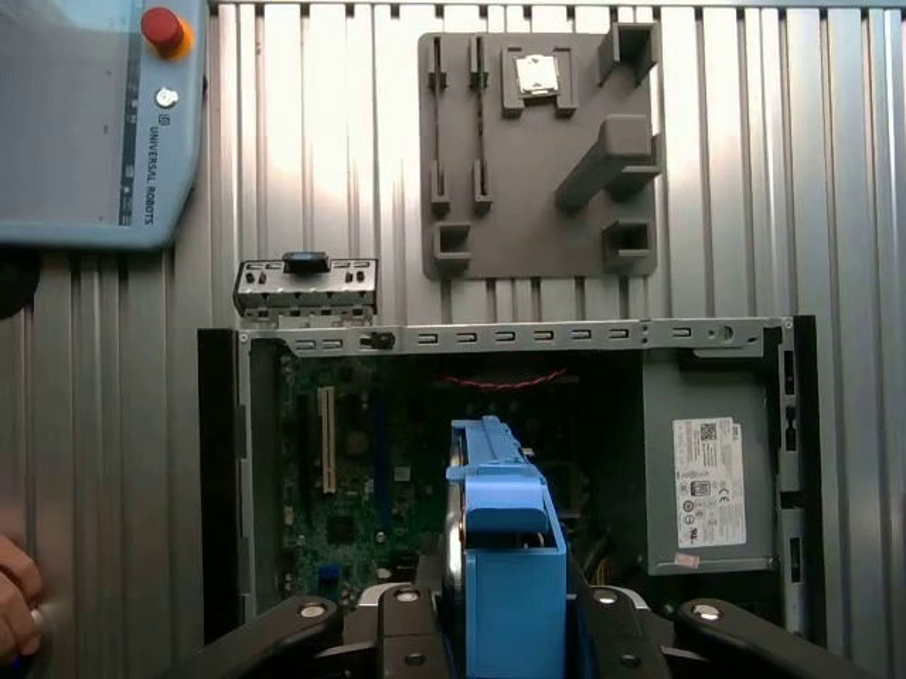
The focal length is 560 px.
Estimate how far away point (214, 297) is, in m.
0.483
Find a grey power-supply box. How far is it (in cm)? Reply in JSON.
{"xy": [708, 468], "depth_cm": 33.8}
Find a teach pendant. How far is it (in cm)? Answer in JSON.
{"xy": [85, 115], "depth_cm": 45.3}
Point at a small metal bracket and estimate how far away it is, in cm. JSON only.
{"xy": [305, 283], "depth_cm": 35.5}
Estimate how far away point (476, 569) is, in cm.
11.1
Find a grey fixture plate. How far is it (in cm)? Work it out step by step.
Location: (538, 142)
Edge pixels: (537, 32), (546, 277)
Span in pixels = sqrt((546 - 537)^2 + (277 - 32)^2) = 245 px
Real span ≈ 21.7 cm
Depth = focal length * real span / span in pixels = 560 * 21.7 / 245 = 49.6 cm
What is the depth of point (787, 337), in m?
0.332
